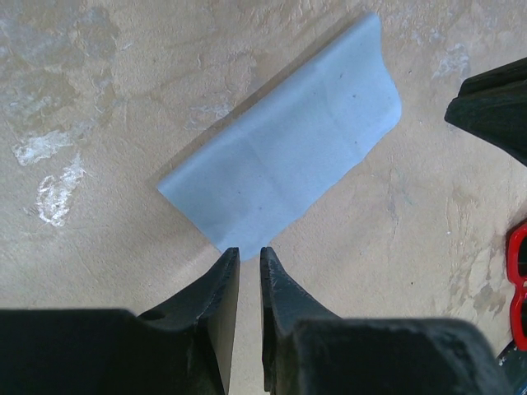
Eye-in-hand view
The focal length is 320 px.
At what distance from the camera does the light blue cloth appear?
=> Roughly 16.9 centimetres.
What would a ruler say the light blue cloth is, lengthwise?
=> Roughly 13.7 centimetres.
